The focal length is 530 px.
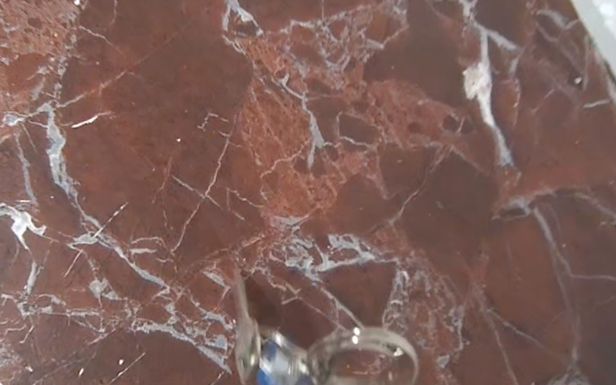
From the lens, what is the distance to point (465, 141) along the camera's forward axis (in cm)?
34.1

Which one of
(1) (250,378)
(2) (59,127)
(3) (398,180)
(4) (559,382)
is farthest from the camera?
(4) (559,382)

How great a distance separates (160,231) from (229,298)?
49mm

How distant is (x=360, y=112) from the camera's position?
1.047 feet

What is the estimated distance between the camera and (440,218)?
330mm

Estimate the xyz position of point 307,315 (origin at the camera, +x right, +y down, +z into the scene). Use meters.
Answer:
(-0.001, 0.062, 0.300)

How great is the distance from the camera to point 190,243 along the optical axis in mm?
282

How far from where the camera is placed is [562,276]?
35.6cm

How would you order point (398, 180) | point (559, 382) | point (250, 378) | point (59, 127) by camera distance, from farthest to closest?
point (559, 382) > point (398, 180) > point (250, 378) > point (59, 127)

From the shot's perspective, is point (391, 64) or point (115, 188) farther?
point (391, 64)

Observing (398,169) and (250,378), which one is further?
(398,169)

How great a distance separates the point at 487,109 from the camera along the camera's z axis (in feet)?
1.142

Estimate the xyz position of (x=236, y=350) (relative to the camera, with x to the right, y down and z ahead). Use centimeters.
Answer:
(-3.9, 7.6, 28.6)

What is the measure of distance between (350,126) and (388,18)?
7.2cm

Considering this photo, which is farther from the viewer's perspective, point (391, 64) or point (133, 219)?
point (391, 64)

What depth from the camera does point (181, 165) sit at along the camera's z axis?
0.284 metres

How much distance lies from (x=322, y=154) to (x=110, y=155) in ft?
0.386

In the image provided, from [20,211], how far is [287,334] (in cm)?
15.0

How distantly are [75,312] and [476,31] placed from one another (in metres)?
0.288

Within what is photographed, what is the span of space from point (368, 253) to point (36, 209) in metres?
0.180

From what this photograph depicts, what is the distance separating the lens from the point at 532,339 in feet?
1.129

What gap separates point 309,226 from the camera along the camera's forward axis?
30.4 centimetres

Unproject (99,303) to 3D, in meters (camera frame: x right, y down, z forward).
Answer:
(-0.105, 0.051, 0.266)
